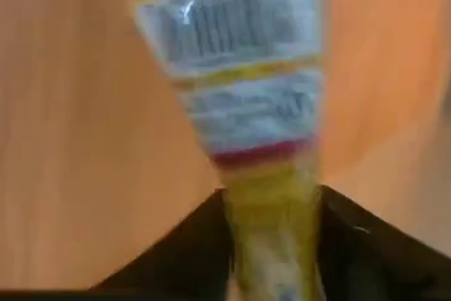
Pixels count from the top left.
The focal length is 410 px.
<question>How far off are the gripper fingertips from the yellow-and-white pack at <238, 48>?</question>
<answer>Roughly 48mm.</answer>
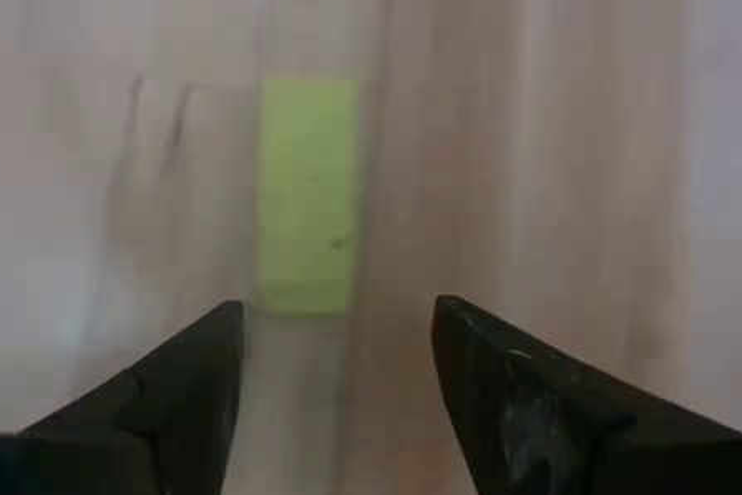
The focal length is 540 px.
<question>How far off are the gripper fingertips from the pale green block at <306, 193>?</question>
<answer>Roughly 29mm.</answer>
